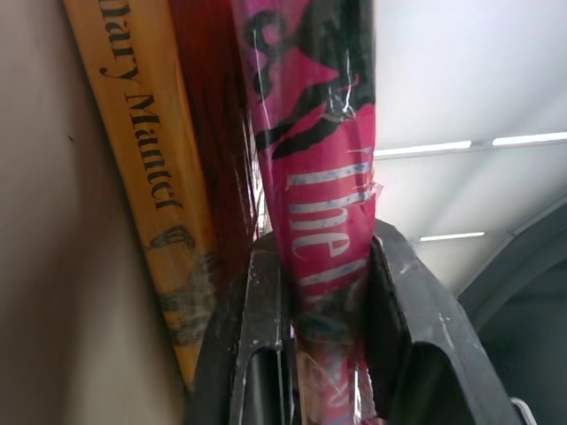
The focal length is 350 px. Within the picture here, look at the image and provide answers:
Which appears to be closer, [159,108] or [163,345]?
[159,108]

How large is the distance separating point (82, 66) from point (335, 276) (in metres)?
0.074

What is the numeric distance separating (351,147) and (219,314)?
0.039m

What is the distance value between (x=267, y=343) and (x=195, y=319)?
0.058 metres

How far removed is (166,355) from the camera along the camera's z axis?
5.18 inches

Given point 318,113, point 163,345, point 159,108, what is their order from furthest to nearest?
point 163,345 > point 159,108 > point 318,113

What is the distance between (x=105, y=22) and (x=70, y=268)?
53 millimetres

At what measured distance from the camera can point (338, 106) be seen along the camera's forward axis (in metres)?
0.060

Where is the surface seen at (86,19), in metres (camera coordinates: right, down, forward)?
(-0.041, -0.041, 0.072)

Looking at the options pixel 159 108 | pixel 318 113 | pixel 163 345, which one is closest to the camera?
pixel 318 113

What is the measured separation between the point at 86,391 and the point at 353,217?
0.073m

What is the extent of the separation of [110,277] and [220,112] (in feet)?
0.168

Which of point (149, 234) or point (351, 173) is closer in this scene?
point (351, 173)

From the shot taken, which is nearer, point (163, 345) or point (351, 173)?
point (351, 173)

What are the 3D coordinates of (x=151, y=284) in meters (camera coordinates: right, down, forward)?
(-0.044, 0.023, 0.117)

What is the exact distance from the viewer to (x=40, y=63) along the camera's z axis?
0.067 metres

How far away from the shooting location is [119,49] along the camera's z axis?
7.5 cm

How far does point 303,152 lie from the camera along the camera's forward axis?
0.202 ft

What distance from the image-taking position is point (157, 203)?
9.2cm

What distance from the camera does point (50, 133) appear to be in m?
0.069

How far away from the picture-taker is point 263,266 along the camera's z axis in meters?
0.070

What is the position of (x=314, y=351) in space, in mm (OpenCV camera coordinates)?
(7, 31, 78)

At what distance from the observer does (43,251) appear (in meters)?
0.067
